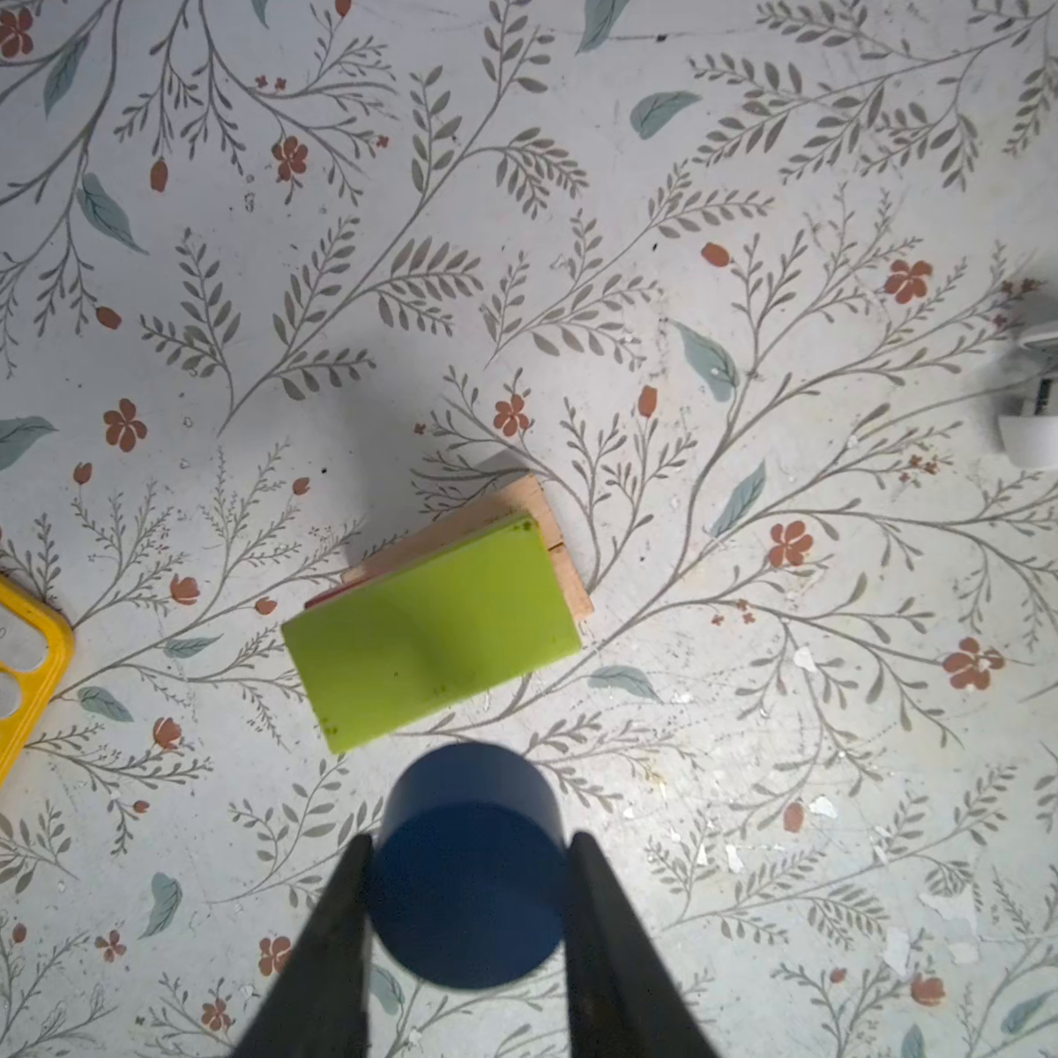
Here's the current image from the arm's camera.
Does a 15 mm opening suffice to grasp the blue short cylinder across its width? No
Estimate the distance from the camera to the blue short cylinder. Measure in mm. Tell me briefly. I'd estimate 85 mm.
